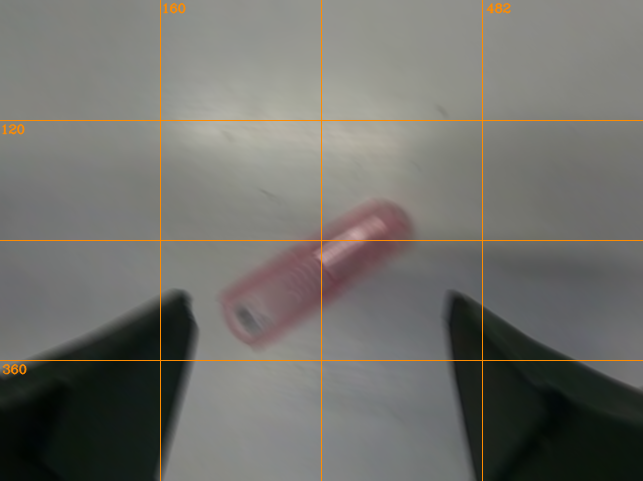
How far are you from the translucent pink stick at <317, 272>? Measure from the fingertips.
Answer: about 2.4 in
